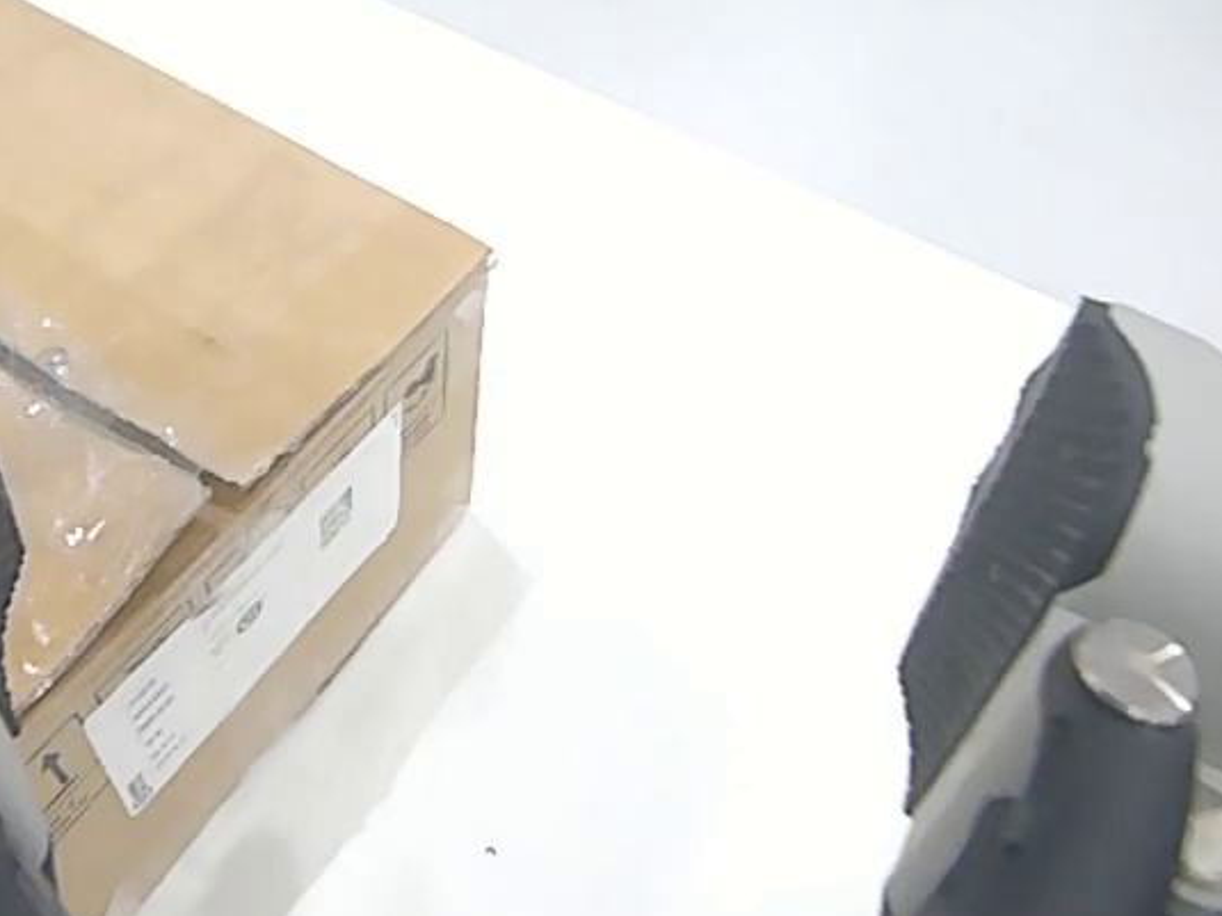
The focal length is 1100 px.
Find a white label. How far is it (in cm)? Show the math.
Pixel: (213, 661)
Edges: (107, 771), (400, 451)
Span in pixels = sqrt((400 - 107)^2 + (771 - 451)^2) = 434 px
Actual span: about 12.6 cm
Distance from the camera = focal length * actual span / span in pixels = 1100 * 12.6 / 434 = 31.9 cm
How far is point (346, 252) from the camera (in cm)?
35.0
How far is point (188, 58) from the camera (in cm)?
66.6
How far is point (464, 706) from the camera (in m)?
0.42
